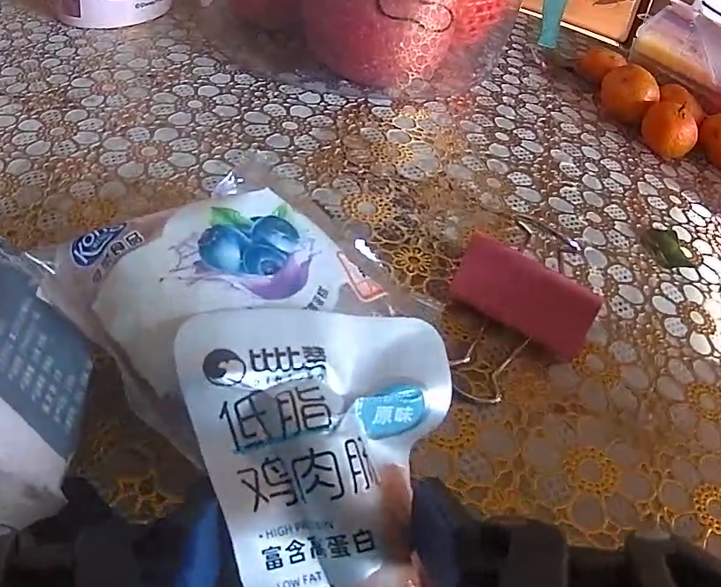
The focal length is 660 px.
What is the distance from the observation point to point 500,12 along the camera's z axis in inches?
13.29

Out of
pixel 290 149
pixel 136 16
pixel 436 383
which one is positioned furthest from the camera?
pixel 136 16

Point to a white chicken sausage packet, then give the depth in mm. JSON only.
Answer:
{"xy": [313, 441], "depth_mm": 125}

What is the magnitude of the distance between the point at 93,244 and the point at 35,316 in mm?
29

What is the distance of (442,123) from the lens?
322 mm

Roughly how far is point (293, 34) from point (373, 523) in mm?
279

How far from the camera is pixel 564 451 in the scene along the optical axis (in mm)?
193

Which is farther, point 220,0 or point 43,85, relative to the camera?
point 220,0

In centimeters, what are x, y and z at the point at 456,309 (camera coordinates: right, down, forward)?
(3.3, 0.5, 22.8)

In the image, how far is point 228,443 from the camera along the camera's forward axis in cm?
12.2

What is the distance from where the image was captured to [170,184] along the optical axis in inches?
10.03

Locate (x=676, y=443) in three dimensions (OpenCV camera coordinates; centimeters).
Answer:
(10.8, 4.9, 20.2)

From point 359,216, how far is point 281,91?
10.2cm

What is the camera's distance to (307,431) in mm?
126

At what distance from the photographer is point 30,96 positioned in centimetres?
29.1

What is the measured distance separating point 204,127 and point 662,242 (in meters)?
0.216

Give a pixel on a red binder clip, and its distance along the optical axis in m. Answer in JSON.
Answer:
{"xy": [526, 294], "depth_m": 0.214}

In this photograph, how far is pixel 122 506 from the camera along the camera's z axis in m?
0.157

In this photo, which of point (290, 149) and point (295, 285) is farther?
point (290, 149)

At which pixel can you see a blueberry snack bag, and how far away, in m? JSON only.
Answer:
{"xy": [234, 272], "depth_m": 0.163}
